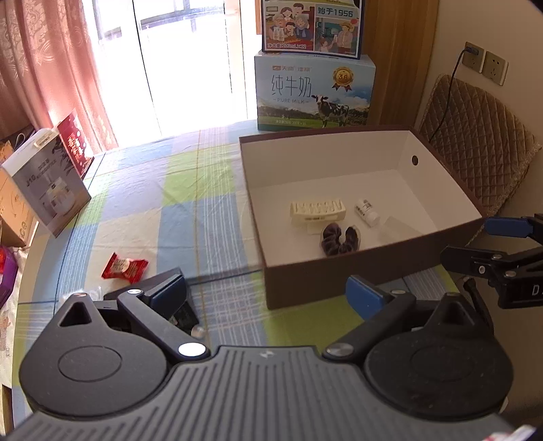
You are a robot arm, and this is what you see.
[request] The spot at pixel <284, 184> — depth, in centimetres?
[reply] 49.4 centimetres
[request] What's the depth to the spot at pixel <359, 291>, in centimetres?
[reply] 11.7 centimetres
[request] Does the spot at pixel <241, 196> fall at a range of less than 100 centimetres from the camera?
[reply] yep
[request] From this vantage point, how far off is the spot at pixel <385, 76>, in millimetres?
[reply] 680 millimetres
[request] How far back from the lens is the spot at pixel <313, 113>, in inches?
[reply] 22.6 inches
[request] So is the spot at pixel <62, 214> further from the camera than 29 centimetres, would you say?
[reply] yep
